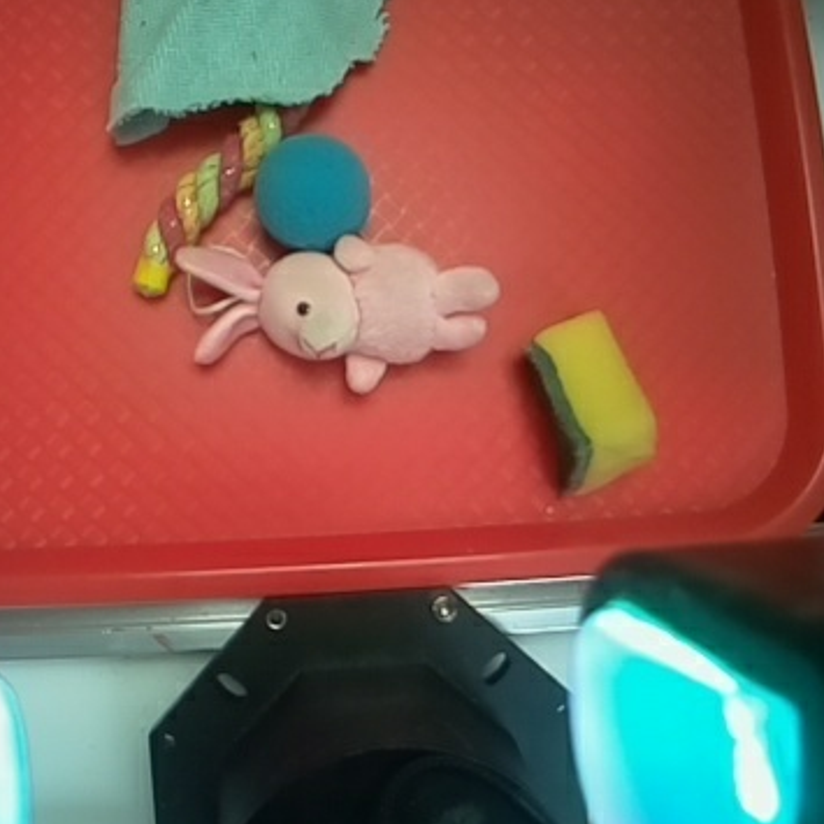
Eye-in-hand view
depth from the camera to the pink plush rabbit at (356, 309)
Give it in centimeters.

27.7

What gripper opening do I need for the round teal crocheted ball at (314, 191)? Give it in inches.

1.6

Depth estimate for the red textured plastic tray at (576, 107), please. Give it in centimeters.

29.9

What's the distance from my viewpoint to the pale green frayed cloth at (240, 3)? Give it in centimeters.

27.4

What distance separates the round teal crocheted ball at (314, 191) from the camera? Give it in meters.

0.278

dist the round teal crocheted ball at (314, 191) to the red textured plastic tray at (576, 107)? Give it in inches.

4.5

